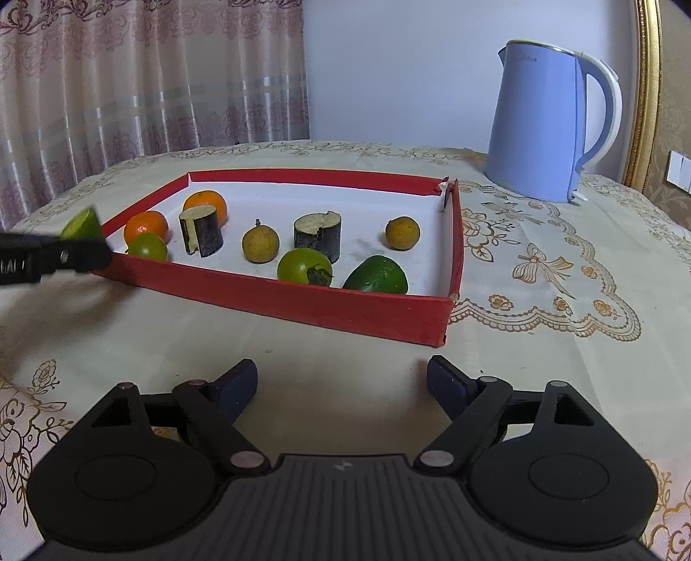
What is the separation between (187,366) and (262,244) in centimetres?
10.6

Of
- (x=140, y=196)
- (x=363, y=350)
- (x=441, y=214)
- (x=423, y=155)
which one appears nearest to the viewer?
(x=363, y=350)

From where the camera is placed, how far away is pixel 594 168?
700mm

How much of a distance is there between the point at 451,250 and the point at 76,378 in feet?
0.88

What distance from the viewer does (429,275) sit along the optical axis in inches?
8.95

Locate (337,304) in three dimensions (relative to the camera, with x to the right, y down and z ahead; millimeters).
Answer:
(-2, 9, 168)

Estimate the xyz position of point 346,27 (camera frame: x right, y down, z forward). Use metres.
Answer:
(0.018, -0.977, 0.924)

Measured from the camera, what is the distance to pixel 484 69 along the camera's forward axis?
2.532 ft

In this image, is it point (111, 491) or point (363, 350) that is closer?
point (111, 491)

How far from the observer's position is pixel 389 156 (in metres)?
0.51

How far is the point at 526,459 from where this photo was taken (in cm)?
5.0

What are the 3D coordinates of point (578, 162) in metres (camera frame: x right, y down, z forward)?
(0.329, -0.174, 0.335)

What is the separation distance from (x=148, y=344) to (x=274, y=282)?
0.311 ft

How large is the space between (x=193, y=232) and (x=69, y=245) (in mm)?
114

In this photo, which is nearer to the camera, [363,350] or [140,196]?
[363,350]

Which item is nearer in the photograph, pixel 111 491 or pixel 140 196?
pixel 111 491

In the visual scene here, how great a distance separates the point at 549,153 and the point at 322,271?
37.1cm

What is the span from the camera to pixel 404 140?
3.545ft

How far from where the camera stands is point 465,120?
3.005ft

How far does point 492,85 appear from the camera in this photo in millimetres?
793

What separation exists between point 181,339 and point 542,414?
0.19 m

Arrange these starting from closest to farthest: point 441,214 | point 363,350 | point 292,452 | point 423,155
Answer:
point 292,452 → point 363,350 → point 441,214 → point 423,155

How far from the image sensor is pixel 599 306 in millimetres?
195
